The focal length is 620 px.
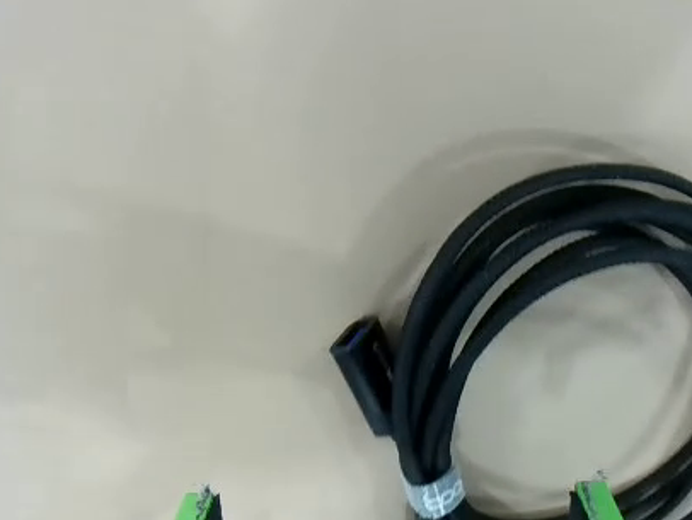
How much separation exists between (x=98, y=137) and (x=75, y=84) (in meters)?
0.02

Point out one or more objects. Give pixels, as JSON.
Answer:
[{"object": "black coiled cable", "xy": [605, 370]}]

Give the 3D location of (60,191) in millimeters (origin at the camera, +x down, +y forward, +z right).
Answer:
(-21, 164, -82)

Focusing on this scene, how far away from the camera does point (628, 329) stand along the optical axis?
0.17 m

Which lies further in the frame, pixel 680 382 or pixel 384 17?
pixel 680 382

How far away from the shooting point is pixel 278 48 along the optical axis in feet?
0.52

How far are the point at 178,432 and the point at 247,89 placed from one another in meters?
0.10

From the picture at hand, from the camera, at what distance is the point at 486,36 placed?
0.16m

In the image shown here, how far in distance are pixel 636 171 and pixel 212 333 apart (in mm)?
125

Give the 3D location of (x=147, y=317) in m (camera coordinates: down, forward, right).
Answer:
(0.016, 0.171, -0.057)

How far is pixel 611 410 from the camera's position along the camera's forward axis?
17.9cm

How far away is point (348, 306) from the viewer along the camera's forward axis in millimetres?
171

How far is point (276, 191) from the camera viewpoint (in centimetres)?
16.5

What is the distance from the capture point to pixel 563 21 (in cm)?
15.6

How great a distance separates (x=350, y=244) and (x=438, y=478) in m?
0.07

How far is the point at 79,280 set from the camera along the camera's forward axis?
169 mm

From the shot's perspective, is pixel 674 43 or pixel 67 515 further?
pixel 67 515

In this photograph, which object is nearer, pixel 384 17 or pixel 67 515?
pixel 384 17
